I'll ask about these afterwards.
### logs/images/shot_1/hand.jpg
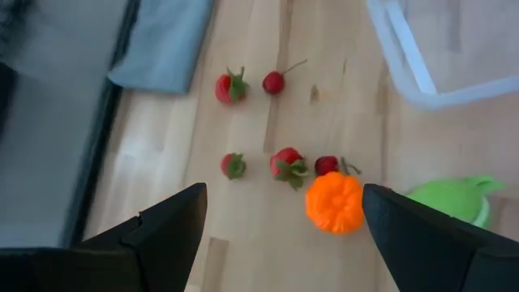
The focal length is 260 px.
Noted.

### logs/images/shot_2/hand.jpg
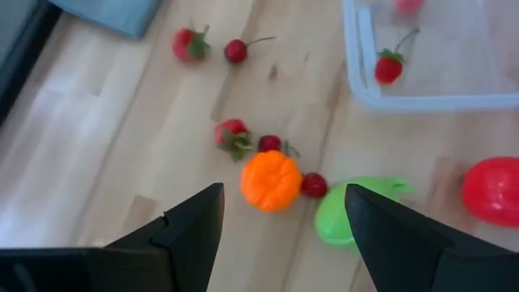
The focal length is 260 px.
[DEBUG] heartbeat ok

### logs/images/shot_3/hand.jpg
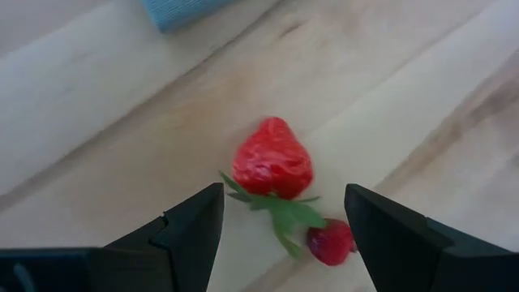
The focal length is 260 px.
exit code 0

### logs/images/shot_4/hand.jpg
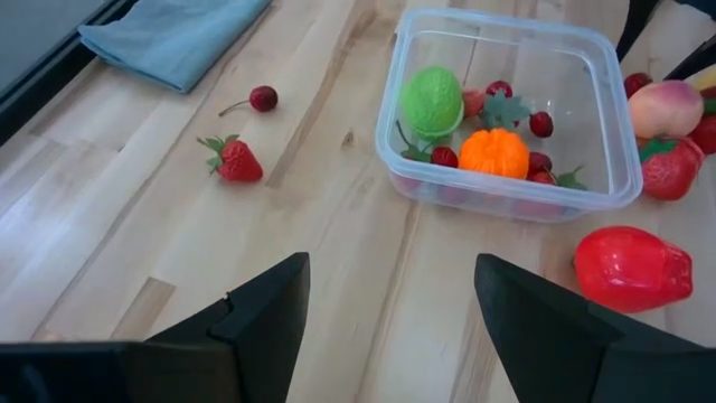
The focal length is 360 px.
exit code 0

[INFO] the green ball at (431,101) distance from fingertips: 0.204 metres.
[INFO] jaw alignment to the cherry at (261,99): Left 0.100 metres, up 0.034 metres.
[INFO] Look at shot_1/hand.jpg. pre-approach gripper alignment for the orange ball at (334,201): Right 0.048 metres, down 0.057 metres.
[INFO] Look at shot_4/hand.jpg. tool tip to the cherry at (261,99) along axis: 0.239 metres.
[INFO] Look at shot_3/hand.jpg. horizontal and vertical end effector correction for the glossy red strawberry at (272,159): Left 0.006 metres, up 0.018 metres.
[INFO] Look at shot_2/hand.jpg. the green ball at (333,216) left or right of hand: Right.
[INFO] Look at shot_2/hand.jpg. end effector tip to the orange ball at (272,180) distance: 0.108 metres.
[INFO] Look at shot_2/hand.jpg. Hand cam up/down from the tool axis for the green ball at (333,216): Down.
